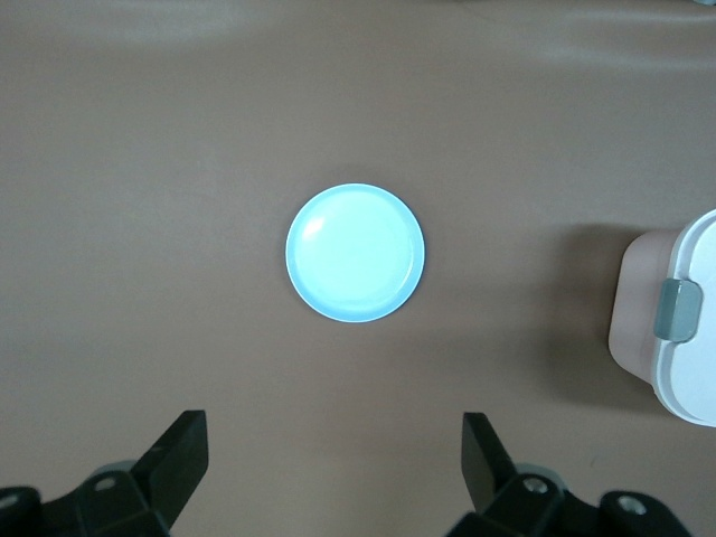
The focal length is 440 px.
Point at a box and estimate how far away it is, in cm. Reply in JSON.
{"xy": [682, 337], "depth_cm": 44.8}
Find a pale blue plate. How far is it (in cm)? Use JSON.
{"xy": [355, 252], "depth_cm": 59.4}
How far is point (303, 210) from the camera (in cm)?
58.5
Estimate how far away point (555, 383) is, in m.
0.614
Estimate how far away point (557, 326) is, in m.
0.609
